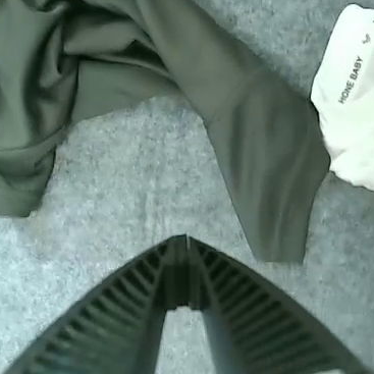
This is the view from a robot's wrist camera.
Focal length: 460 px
From where the picture was taken, the point at [198, 224] is about 11.2 inches away.
Looking through the camera, the dark shirt at [43, 47] is about 10.1 inches away.
Given the point at [10, 27] and the point at [27, 256], the farther one from the lens is the point at [27, 256].
The point at [286, 288] lies at roughly 10.8 inches from the camera.
